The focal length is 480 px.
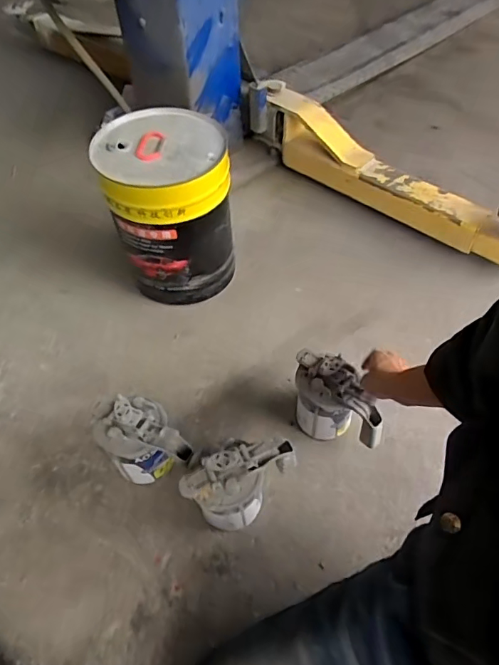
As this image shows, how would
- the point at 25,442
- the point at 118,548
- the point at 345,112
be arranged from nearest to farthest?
the point at 118,548
the point at 25,442
the point at 345,112

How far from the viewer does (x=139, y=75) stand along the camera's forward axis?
4.303 ft

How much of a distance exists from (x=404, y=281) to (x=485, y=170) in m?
0.57

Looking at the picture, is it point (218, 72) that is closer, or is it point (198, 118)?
point (198, 118)

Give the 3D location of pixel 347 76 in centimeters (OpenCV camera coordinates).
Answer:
(34.2, -88.2, 165.7)

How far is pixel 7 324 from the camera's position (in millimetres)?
1113

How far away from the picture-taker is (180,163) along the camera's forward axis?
921 millimetres

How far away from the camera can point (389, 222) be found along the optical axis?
1236 mm

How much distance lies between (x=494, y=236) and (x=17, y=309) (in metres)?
1.11

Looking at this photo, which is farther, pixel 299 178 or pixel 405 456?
pixel 299 178

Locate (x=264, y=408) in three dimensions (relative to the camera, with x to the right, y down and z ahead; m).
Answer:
(0.033, 0.154, 0.972)

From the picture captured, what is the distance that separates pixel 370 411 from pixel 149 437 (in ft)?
1.21

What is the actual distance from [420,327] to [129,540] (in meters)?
0.73

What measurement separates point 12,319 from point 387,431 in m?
0.85

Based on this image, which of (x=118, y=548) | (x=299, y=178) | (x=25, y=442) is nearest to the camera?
(x=118, y=548)

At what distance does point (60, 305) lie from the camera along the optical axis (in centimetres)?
109.8

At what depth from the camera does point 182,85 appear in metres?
1.24

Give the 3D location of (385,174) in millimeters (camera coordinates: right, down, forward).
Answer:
(354, -407, 1226)

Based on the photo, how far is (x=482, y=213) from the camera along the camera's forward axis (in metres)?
1.11

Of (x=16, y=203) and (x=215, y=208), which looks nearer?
(x=215, y=208)

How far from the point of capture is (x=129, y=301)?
1138mm

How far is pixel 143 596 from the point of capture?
0.78 meters

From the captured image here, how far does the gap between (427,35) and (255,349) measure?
154.5 cm
